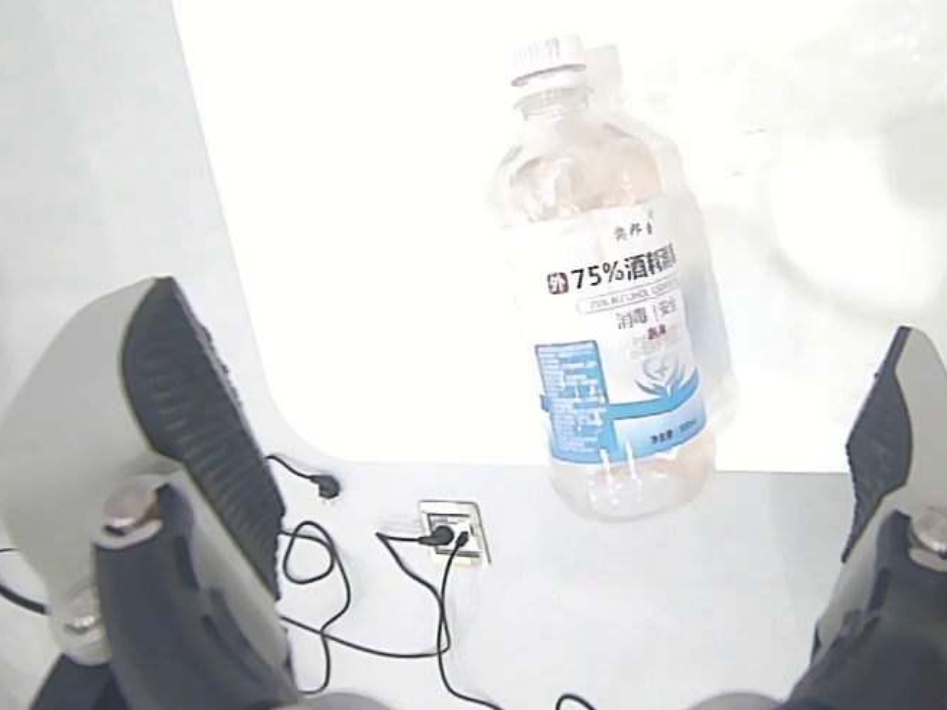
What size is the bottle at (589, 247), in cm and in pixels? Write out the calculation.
Actual span ≈ 17.5 cm
Edges: (545, 41), (648, 514)
Apparent span = sqrt((648 - 545)^2 + (514 - 41)^2) = 484 px
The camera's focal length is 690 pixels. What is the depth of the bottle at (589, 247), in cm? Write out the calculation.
Depth = focal length * actual span / apparent span = 690 * 17.5 / 484 = 24.9 cm
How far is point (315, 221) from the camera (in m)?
0.35
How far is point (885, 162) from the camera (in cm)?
25.0
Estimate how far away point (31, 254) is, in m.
1.43
